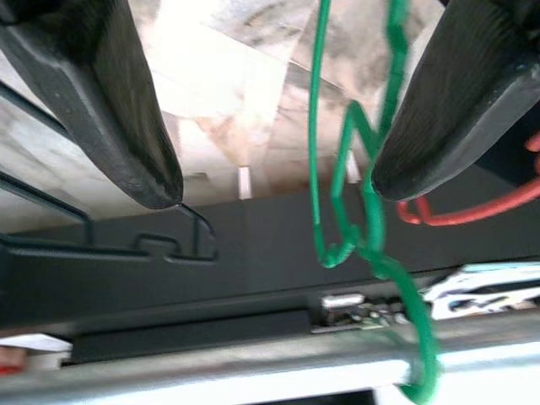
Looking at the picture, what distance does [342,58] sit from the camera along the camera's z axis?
3.071 feet

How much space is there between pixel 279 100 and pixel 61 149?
0.755 m

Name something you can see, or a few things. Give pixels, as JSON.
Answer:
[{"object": "rail", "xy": [210, 375]}, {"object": "green hanger", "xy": [338, 194]}]

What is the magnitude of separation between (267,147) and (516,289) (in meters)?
0.894

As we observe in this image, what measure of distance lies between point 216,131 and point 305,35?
0.423 metres

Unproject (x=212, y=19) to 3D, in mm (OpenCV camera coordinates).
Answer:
(-141, -454, 804)

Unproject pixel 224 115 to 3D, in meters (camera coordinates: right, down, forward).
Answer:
(-0.148, -0.292, 1.060)

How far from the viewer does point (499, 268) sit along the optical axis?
89.0cm

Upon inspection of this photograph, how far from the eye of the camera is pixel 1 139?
106.1 centimetres

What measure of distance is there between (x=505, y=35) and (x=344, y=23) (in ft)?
2.957

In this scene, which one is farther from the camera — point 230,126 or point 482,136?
point 230,126

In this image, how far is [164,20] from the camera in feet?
2.620

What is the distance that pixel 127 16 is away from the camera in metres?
0.072

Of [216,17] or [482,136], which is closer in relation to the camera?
[482,136]

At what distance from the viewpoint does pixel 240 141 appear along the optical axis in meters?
1.171

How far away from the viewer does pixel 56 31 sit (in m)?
0.063

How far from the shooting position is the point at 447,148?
0.070 m
